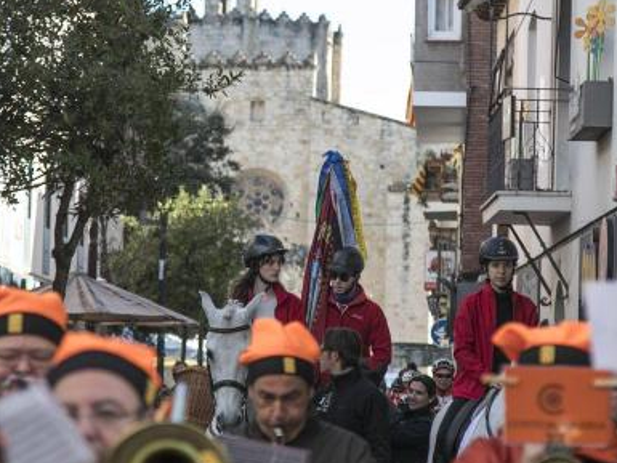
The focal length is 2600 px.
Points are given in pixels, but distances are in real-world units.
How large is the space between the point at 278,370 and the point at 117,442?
154 inches

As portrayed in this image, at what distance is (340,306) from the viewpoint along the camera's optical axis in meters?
16.9

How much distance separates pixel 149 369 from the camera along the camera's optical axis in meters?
6.26

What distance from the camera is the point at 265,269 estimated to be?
15936 millimetres

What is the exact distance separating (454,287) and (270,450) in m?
40.7

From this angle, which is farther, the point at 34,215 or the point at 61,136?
the point at 34,215

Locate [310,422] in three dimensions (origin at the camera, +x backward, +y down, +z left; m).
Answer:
(-9.10, 0.67, -0.01)

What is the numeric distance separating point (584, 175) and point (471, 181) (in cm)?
1815

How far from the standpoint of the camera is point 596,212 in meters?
28.7

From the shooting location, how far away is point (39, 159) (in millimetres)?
31838

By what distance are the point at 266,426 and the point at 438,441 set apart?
20.8 feet

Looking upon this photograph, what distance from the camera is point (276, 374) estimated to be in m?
9.11

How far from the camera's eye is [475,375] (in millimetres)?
15432

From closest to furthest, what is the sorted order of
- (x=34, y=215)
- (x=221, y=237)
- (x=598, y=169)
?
(x=598, y=169)
(x=34, y=215)
(x=221, y=237)

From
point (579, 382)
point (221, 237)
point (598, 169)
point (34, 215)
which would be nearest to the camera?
point (579, 382)

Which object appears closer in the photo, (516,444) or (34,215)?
(516,444)

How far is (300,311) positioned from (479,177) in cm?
3247

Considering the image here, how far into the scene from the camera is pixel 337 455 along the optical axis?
8953mm

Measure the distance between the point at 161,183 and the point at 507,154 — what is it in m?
4.93

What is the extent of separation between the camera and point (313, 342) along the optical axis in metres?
9.34

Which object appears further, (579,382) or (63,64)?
(63,64)

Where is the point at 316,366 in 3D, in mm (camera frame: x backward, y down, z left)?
(-9431, 488, -29)

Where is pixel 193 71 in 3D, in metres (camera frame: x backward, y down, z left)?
(-32.62, -2.01, 1.45)
